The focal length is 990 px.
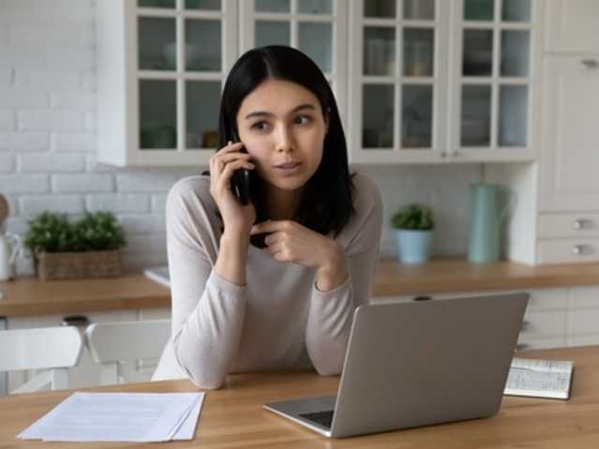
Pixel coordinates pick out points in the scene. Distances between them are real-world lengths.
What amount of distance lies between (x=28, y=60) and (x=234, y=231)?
75.7 inches

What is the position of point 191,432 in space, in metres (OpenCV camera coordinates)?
(-0.17, 0.33, 1.58)

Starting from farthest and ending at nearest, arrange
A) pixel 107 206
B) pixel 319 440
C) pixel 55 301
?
pixel 107 206
pixel 55 301
pixel 319 440

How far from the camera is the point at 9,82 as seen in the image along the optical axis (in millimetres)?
3536

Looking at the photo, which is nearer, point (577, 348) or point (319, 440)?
point (319, 440)

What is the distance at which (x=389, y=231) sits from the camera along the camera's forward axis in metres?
4.11

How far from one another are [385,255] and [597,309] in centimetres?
87

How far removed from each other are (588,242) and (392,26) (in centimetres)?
119

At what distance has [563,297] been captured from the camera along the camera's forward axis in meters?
3.77

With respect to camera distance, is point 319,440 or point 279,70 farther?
point 279,70

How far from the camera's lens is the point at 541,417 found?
171 centimetres

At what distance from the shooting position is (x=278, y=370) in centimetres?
205

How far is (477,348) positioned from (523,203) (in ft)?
7.96

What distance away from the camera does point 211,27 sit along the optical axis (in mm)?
3452

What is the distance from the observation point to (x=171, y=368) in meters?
2.12

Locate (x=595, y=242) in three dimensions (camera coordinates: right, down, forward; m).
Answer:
(1.20, 0.07, 4.02)

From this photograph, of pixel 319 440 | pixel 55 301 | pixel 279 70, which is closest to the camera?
pixel 319 440

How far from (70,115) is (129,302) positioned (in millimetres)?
857

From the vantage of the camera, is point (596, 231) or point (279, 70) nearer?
point (279, 70)

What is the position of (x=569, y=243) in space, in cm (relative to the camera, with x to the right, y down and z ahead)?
(108, 7, 397)

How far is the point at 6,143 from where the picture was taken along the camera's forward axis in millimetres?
3551

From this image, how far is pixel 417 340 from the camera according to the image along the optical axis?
1580 mm

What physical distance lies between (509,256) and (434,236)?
331 millimetres
